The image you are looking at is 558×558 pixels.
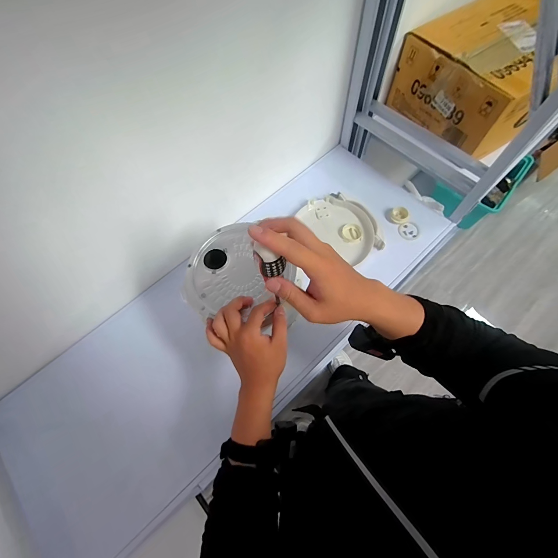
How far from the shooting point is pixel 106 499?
614mm

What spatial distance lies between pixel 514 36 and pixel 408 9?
295mm

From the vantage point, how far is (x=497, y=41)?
74.3 cm

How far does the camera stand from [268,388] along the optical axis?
1.388 feet

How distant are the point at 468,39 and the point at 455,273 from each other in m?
1.423

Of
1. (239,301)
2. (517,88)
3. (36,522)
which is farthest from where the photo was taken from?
(517,88)

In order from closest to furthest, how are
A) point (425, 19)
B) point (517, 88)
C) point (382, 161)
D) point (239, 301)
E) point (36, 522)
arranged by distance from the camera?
1. point (239, 301)
2. point (36, 522)
3. point (517, 88)
4. point (425, 19)
5. point (382, 161)

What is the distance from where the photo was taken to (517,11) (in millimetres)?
809

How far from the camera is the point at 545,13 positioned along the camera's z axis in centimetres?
43.8

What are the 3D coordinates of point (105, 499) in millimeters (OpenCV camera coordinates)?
(-370, 469, 614)

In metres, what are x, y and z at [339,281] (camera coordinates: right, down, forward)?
(0.065, 0.003, 0.309)

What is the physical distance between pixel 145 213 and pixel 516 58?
98.8cm

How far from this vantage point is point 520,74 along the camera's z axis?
0.686 metres

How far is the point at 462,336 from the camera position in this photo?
1.198 ft

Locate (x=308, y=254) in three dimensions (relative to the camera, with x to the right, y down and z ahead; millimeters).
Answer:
(30, -25, 290)

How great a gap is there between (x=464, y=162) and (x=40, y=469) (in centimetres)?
117.2

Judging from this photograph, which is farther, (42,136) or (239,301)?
(42,136)

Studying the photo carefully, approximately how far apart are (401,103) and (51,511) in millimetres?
1329

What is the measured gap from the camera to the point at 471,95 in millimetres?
699

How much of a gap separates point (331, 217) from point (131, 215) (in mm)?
496

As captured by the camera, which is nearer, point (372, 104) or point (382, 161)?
point (372, 104)

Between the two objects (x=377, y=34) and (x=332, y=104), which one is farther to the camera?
(x=332, y=104)

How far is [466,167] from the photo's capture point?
70.2cm
